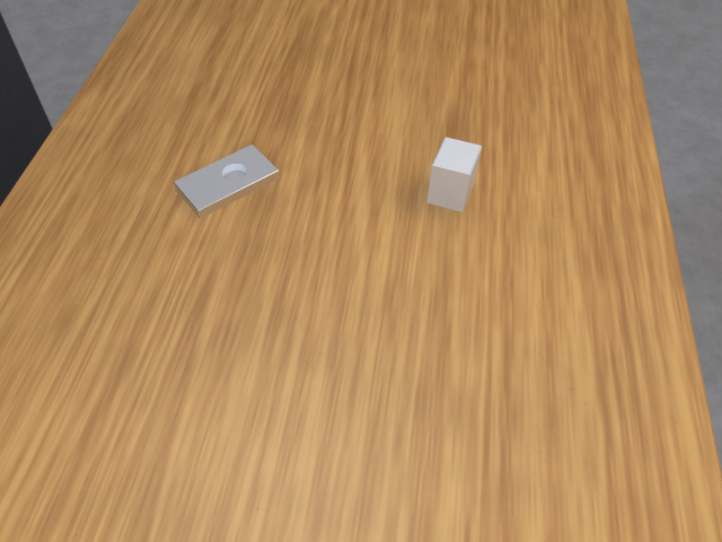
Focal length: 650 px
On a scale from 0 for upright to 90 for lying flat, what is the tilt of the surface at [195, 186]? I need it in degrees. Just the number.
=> 90
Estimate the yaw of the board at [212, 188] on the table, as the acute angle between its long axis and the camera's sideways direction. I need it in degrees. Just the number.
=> 38
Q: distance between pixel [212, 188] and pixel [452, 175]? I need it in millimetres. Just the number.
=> 186
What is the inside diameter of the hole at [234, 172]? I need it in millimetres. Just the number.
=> 20
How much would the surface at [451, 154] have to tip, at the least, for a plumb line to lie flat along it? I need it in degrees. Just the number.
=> 90
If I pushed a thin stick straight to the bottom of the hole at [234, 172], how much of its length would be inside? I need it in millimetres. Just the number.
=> 7
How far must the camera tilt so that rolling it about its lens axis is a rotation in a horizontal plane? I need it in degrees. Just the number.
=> 39
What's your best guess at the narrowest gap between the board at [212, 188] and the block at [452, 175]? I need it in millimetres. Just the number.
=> 121
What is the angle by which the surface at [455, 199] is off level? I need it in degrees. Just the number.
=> 90
